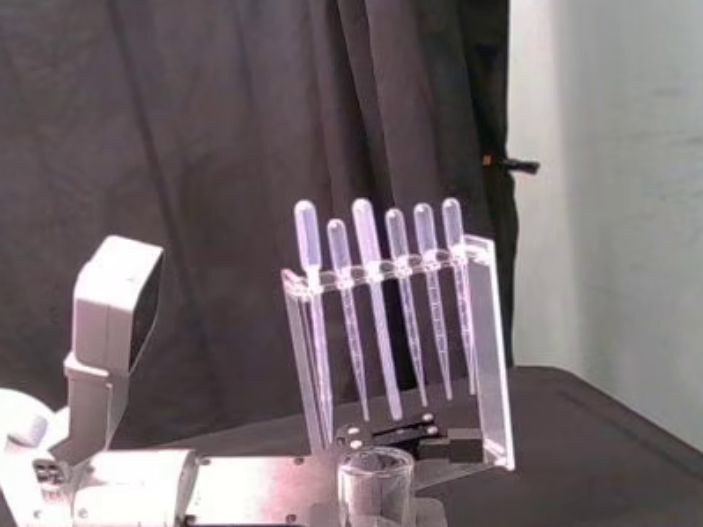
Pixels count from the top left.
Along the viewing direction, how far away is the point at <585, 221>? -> The z-distance from the camera to the point at <585, 221> is 48.0 inches.
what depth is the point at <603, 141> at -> The estimated depth of the point at <603, 141> from the camera is 43.9 inches.
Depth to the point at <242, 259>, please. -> From the viewpoint of this photo, the point at <242, 259> is 47.7 inches away.
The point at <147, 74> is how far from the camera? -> Looking through the camera, the point at <147, 74> is about 45.3 inches away.
